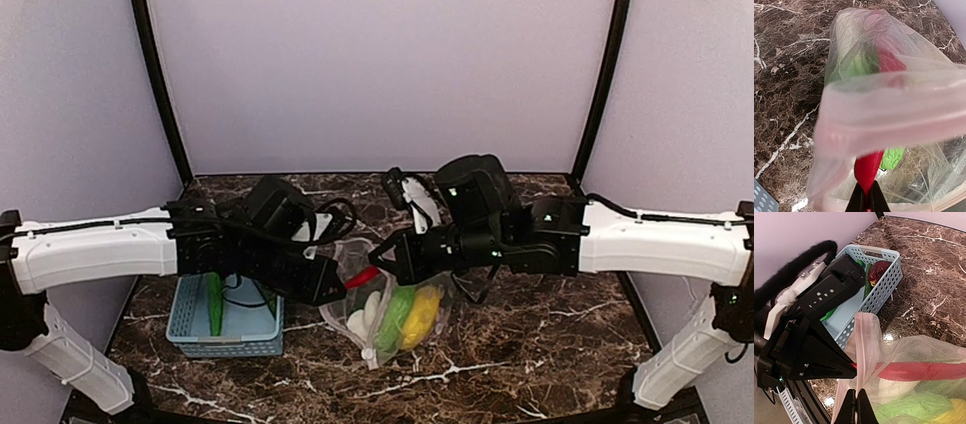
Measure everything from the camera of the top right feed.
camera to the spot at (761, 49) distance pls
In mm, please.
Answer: Its depth is about 217 millimeters.
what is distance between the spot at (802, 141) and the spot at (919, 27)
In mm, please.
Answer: The distance is about 412 millimeters.
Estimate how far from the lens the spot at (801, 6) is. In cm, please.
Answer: About 25.5 centimeters from the camera.
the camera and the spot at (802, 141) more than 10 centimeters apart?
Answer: yes
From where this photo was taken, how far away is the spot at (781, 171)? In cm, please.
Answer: I'd say 20.3 centimeters.
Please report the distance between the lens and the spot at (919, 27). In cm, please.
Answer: The camera is 37.4 centimeters from the spot at (919, 27).
